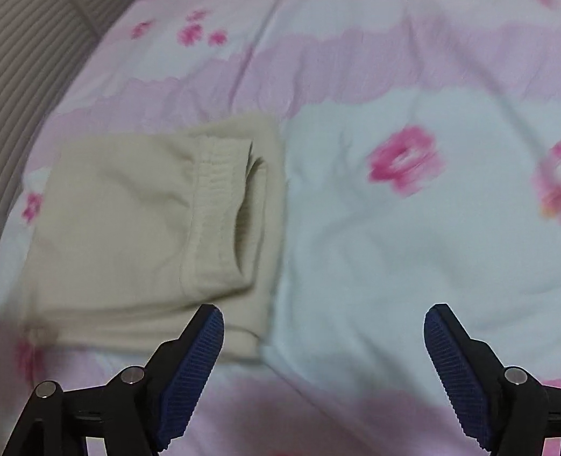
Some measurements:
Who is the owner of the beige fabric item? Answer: The photo cannot show that.
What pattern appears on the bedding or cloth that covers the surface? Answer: It has pink flowers on a pale background with light purple or pink bands.
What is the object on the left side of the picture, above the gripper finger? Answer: It is a folded piece of beige fabric.
what is distance between the point near (217, 191) and the point at (282, 130)
Measure in cm. Answer: 11.6 centimetres
